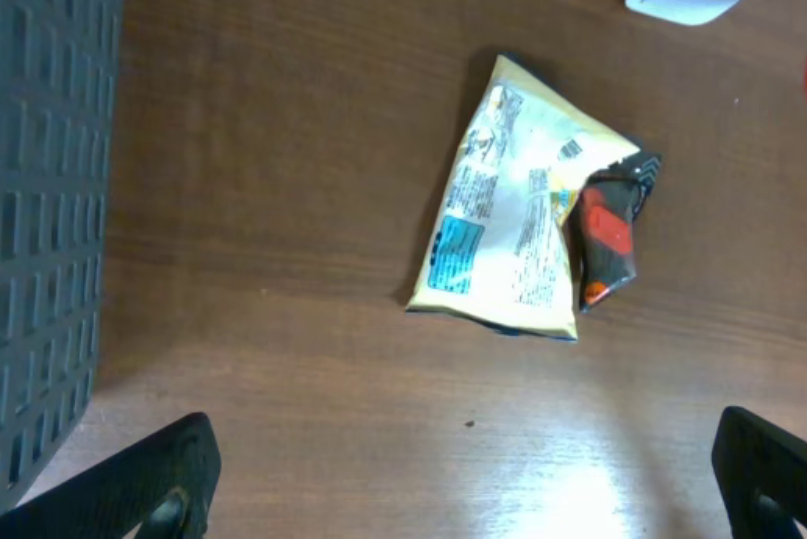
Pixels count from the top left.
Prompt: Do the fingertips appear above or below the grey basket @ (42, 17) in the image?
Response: In the image, the fingertips are below the grey basket @ (42, 17).

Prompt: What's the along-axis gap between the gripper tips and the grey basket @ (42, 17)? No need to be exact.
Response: 18 cm.

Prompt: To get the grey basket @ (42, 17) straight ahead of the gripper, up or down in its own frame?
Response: Go up.

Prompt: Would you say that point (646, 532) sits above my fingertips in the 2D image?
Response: No.

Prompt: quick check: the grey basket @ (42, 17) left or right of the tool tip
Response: I'm going with left.

